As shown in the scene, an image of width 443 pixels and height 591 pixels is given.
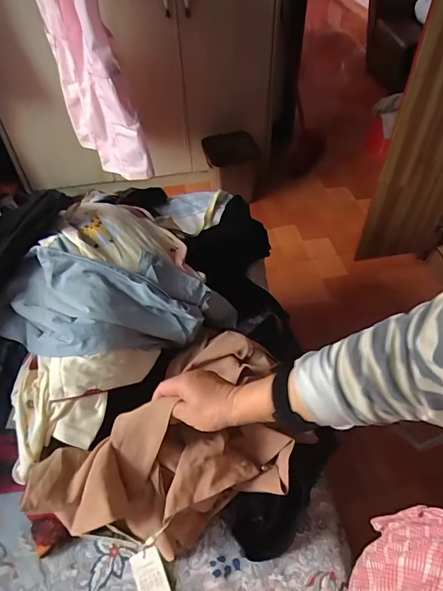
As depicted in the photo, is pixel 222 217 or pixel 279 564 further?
pixel 222 217

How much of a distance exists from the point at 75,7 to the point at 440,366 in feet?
4.069

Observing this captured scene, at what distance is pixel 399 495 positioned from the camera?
109.2 cm

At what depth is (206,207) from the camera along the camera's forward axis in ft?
3.490

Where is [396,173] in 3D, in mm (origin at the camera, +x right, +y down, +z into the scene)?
(553, -384, 1276)

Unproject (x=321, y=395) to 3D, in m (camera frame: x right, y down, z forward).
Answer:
(0.103, 0.103, 0.419)

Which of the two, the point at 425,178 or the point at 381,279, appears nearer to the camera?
the point at 425,178

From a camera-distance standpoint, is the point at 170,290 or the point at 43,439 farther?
the point at 170,290

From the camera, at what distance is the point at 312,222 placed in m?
1.875

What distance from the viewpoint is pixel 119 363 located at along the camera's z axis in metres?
0.621

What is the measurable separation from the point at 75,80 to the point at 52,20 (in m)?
0.173

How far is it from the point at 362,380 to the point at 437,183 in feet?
3.883

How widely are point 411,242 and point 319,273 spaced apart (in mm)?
354

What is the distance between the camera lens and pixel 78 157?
186.9 cm

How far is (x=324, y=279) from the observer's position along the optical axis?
1.593m

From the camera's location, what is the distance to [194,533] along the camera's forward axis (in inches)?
23.24

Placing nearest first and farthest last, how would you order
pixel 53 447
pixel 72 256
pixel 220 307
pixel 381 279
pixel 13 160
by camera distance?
pixel 53 447 < pixel 72 256 < pixel 220 307 < pixel 381 279 < pixel 13 160

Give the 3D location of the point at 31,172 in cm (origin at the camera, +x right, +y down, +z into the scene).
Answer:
(-83.5, -54.1, 187.4)

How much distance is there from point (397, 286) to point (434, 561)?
1450 mm

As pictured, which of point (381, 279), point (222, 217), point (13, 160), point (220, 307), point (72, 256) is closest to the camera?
point (72, 256)

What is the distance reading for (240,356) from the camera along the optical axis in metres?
0.667

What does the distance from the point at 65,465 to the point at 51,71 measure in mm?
1532

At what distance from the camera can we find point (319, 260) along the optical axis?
1613mm
